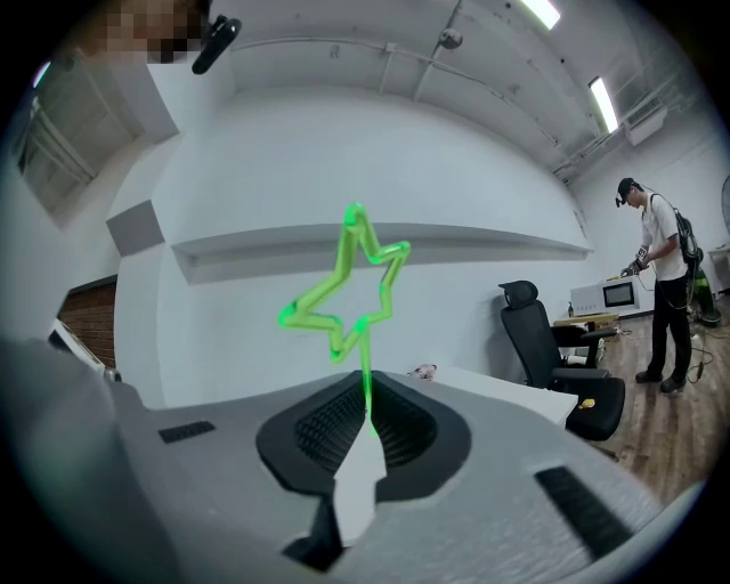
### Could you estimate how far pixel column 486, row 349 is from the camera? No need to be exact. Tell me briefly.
Roughly 916mm from the viewpoint.

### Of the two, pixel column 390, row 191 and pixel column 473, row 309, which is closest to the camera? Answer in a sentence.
Pixel column 390, row 191 is closest.

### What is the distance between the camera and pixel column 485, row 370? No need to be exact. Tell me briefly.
Looks like 883mm.

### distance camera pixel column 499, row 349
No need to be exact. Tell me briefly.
937mm.

